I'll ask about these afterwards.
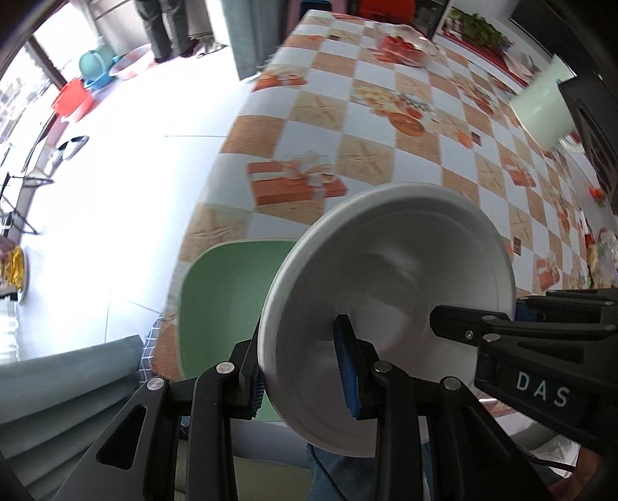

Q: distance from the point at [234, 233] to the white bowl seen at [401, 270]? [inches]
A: Roughly 6.3 in.
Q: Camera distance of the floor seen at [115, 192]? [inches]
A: Roughly 32.9 in.
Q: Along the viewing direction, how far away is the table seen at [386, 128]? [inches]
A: Roughly 10.2 in.
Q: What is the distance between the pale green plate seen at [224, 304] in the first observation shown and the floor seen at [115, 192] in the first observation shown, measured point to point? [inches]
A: Roughly 44.0 in.
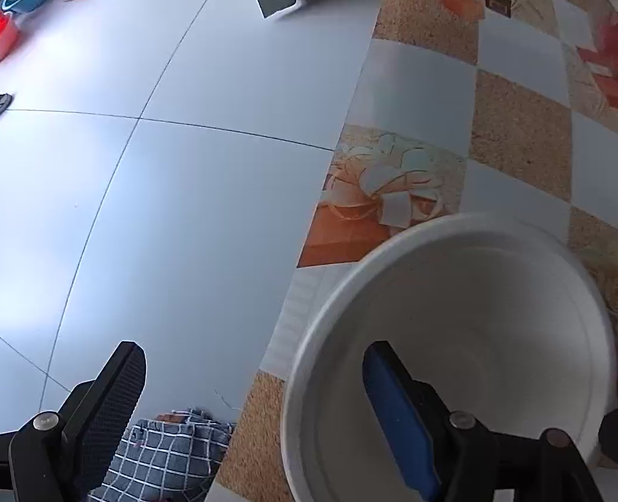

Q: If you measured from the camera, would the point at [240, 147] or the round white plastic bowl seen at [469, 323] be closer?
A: The round white plastic bowl seen at [469, 323].
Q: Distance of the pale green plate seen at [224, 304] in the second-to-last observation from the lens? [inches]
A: Roughly 7.5 in.
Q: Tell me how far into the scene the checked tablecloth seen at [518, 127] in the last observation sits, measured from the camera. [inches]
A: Roughly 6.5 in.
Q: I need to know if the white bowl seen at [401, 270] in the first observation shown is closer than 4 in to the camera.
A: Nope.
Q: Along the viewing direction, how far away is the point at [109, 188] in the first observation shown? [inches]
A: Roughly 33.0 in.
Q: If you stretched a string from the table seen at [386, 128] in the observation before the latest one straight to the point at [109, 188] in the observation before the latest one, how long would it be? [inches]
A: Roughly 48.7 in.
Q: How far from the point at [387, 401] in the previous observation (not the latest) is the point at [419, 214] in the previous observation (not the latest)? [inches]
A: Roughly 3.0 in.
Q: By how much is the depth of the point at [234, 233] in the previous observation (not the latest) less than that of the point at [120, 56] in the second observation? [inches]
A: 28.9 in.
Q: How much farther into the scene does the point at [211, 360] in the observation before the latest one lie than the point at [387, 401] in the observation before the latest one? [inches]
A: Roughly 4.8 in.
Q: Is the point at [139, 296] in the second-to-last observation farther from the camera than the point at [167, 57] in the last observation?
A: Nope.
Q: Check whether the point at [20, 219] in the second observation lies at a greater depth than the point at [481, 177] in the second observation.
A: Yep.
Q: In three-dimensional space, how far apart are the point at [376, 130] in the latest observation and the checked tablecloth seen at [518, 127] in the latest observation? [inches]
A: Roughly 3.1 in.
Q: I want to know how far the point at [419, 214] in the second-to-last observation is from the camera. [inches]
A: Roughly 3.7 in.
